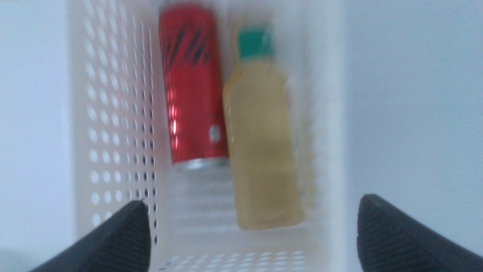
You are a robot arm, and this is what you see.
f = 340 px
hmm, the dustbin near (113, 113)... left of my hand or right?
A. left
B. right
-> A.
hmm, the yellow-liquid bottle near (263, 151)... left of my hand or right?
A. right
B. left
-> A.
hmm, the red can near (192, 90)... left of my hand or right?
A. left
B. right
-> A.
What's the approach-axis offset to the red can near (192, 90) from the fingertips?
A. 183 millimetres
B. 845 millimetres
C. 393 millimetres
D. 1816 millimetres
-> A.
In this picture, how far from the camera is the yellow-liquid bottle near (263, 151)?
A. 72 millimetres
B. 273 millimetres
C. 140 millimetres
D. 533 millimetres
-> B.
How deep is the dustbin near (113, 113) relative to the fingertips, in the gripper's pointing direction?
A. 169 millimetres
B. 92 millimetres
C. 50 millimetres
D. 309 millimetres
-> A.
